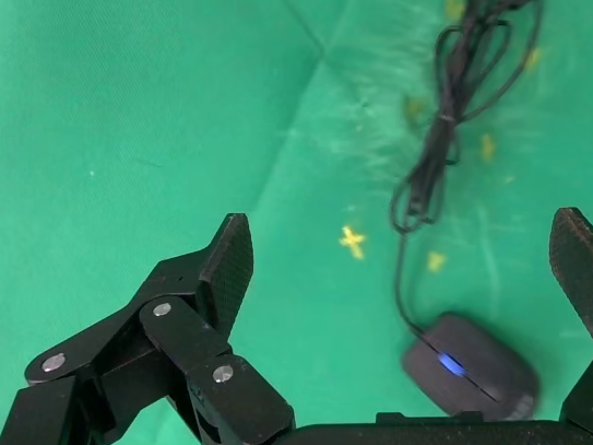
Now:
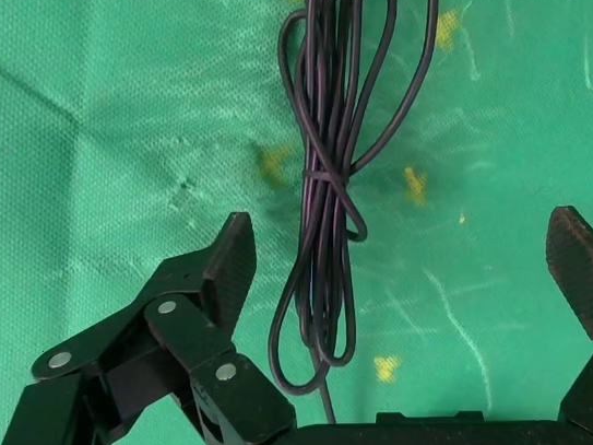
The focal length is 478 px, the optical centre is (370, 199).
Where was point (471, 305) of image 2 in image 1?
[499, 239]
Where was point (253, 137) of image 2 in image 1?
[407, 89]
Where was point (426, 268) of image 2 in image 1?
[478, 203]
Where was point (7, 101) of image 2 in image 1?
[296, 32]
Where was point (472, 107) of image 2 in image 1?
[534, 110]
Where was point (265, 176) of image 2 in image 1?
[407, 114]
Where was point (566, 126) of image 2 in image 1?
[590, 140]
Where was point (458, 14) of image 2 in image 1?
[542, 52]
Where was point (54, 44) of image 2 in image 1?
[328, 10]
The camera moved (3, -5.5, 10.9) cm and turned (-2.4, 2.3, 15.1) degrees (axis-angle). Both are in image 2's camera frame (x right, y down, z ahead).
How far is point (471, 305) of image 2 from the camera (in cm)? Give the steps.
In image 1: (499, 239)
Lens distortion: small
Without the rotation = (499, 239) rotated by (2.4, -2.3, -15.1) degrees = (482, 187)
Shift in y = 187 - 305 = -118 px
Pixels from centre = 187 - 199 = -12 px
Depth = (focal length × move down - pixels from centre × move ahead) / shift = (478 × (-5.5) - (-12) × 10.9) / (-118) = (-2629 - (-130.8)) / (-118) = -2498.2 / (-118) = 21.2 cm
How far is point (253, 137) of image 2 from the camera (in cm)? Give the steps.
In image 1: (407, 89)
Lens distortion: small
Without the rotation = (407, 89) rotated by (2.4, -2.3, -15.1) degrees = (355, 65)
Shift in x = 355 - 253 = 102 px
Pixels from centre = 355 - 370 = -15 px
Depth = (focal length × move right - pixels from centre × move ahead) / shift = (478 × 3 - (-15) × 10.9) / 102 = (1434 - (-163.5)) / 102 = 1597.5 / 102 = 15.7 cm
